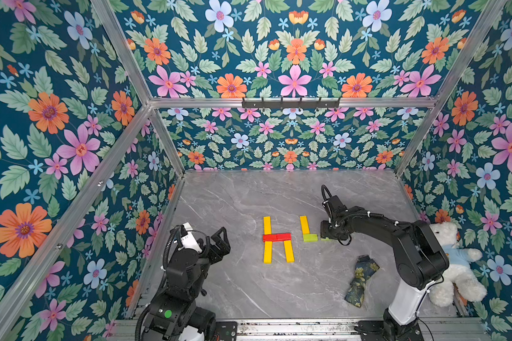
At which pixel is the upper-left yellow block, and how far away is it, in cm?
(268, 253), 92.5 cm
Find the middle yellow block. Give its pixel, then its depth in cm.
(305, 227), 100.1 cm
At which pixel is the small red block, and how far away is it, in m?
(281, 236), 0.979 m
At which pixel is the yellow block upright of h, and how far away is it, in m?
(267, 220), 1.023 m
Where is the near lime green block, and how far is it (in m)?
(307, 238), 0.970 m
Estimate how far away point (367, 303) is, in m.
0.816
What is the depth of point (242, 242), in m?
0.967
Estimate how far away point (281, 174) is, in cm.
121.7
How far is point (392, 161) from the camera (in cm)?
122.5
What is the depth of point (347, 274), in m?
0.882
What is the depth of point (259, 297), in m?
0.833
